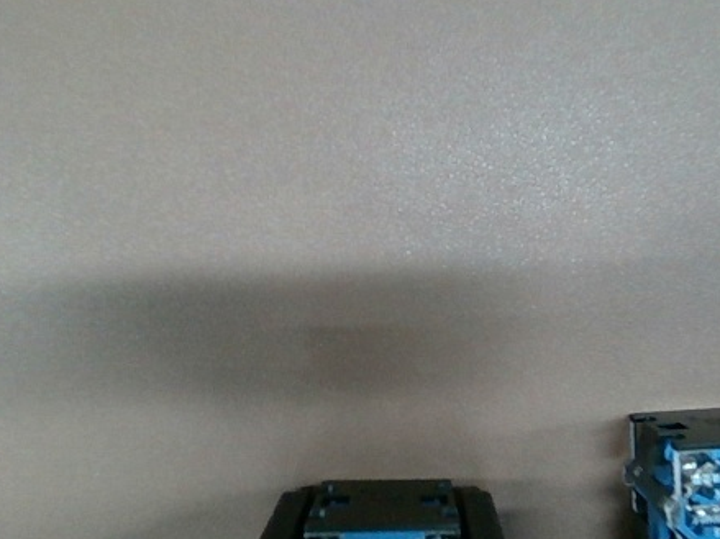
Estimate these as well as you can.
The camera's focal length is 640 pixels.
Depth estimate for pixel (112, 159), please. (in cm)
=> ~15.7cm.
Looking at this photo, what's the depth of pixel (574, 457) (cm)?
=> ~15.0cm.
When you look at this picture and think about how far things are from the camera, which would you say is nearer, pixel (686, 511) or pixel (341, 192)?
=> Pixel (686, 511).
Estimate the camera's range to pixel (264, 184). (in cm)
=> ~15.4cm.
